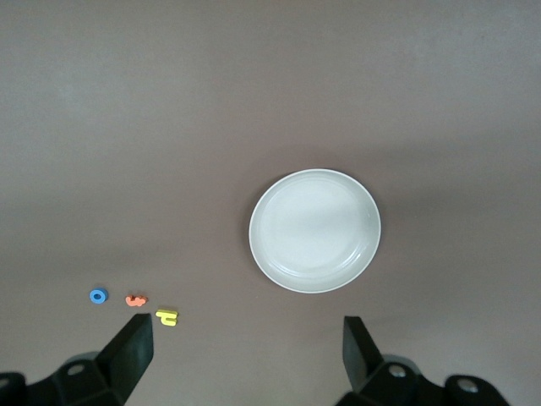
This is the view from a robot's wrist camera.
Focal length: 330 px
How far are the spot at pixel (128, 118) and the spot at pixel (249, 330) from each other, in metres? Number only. 0.387
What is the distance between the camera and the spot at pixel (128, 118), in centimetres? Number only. 45.6
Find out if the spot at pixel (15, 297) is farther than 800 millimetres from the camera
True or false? false
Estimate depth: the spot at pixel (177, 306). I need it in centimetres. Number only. 54.1
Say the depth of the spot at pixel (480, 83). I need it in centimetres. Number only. 45.9
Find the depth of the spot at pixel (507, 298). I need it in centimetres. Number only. 55.6
